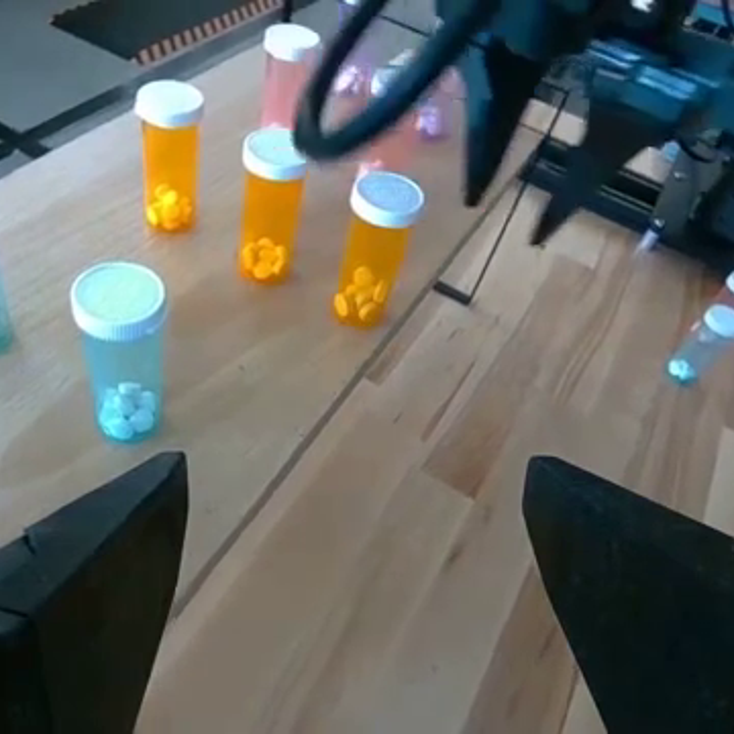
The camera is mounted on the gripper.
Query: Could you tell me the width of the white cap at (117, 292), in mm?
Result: ~26 millimeters
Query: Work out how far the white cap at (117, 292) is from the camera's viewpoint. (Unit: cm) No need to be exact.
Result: ~19 centimeters
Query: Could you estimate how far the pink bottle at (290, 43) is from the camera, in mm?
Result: ~320 millimeters
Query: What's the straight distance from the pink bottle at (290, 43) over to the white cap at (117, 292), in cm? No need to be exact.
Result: ~19 centimeters
